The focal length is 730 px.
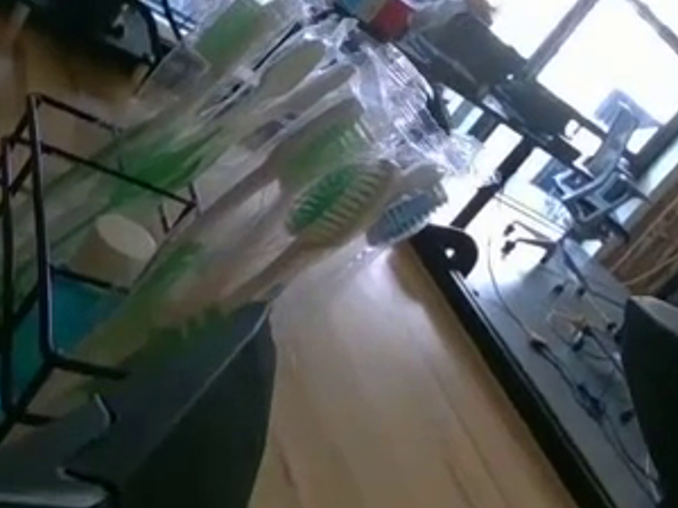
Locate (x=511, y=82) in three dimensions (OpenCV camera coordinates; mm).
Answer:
(742, -736, 3047)

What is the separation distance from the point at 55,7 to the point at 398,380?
40.9 cm

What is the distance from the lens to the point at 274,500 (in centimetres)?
36.2

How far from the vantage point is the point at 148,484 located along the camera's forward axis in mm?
65

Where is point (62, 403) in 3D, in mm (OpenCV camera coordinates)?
(-80, 43, 221)

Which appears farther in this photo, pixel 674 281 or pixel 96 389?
pixel 674 281

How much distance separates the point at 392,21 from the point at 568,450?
2.10 metres

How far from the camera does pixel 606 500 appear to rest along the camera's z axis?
1.829 feet

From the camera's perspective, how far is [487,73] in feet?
9.51

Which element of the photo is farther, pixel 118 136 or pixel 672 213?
pixel 672 213

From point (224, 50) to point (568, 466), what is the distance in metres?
0.47

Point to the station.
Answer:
[25,326]

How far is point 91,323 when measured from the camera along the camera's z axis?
0.23m

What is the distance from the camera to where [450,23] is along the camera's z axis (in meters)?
2.79

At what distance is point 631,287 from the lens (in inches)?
165.36

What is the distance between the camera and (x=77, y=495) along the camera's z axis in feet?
0.19

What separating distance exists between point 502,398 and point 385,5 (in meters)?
2.03

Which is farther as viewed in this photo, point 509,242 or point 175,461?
point 509,242
